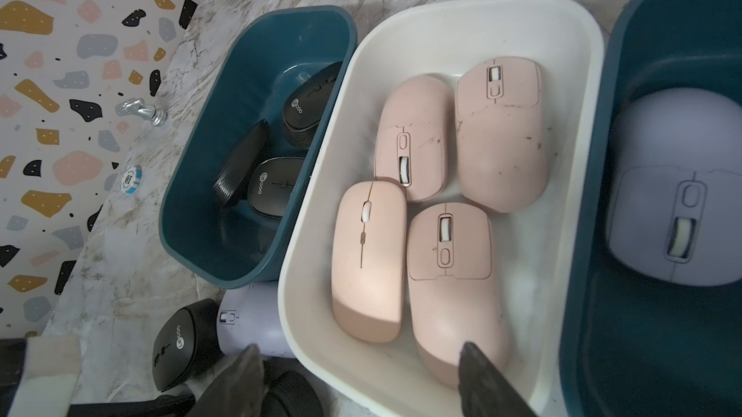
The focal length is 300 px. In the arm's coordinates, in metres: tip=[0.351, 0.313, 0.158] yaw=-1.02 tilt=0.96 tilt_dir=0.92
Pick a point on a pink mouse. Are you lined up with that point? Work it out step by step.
Pink mouse: pixel (456, 307)
Where the gripper would land if lowered straight down: (442, 347)
Offset right in the picture ≈ 0.012 m
Offset up in the picture ≈ 0.021 m
Picture right, in the arm's axes = (cos(yaw), sin(yaw)) = (cos(-1.02), sin(-1.02)) = (0.523, -0.852)
Picture up, in the arm's axes = (-sin(yaw), cos(yaw)) = (0.852, 0.523)
Move = offset right · picture right + offset up · picture up = 0.012 · (0.523, -0.852) + 0.021 · (0.852, 0.523) = (0.024, 0.001) m
Goal = tip + move = (0.351, 0.313) + (0.024, 0.001) = (0.375, 0.314) m
Length of the move = √(0.024² + 0.001²) = 0.024 m
Lined up (within 0.02 m)? 0.024 ≥ 0.02, so no
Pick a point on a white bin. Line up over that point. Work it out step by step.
White bin: pixel (435, 40)
Where the gripper would land if lowered straight down: (442, 347)
Offset right in the picture ≈ 0.020 m (measured parallel to the ground, though from here the point appears left of the landing spot)
Offset up in the picture ≈ 0.206 m
Picture right, in the arm's axes = (cos(yaw), sin(yaw)) = (cos(-1.02), sin(-1.02)) = (0.523, -0.852)
Picture up, in the arm's axes = (-sin(yaw), cos(yaw)) = (0.852, 0.523)
Move = offset right · picture right + offset up · picture up = 0.020 · (0.523, -0.852) + 0.206 · (0.852, 0.523) = (0.186, 0.091) m
Goal = tip + move = (0.351, 0.313) + (0.186, 0.091) = (0.537, 0.404) m
Length of the move = √(0.186² + 0.091²) = 0.207 m
Already lined up (within 0.02 m)? 0.207 ≥ 0.02, so no
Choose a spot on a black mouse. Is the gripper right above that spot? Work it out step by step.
Black mouse: pixel (303, 109)
Where the gripper would land if lowered straight down: (442, 347)
Offset right in the picture ≈ -0.112 m
Offset up in the picture ≈ 0.193 m
Picture right, in the arm's axes = (cos(yaw), sin(yaw)) = (cos(-1.02), sin(-1.02)) = (0.523, -0.852)
Picture up, in the arm's axes = (-sin(yaw), cos(yaw)) = (0.852, 0.523)
Move = offset right · picture right + offset up · picture up = -0.112 · (0.523, -0.852) + 0.193 · (0.852, 0.523) = (0.106, 0.196) m
Goal = tip + move = (0.351, 0.313) + (0.106, 0.196) = (0.457, 0.509) m
Length of the move = √(0.106² + 0.196²) = 0.223 m
Lined up (within 0.02 m)? 0.223 ≥ 0.02, so no
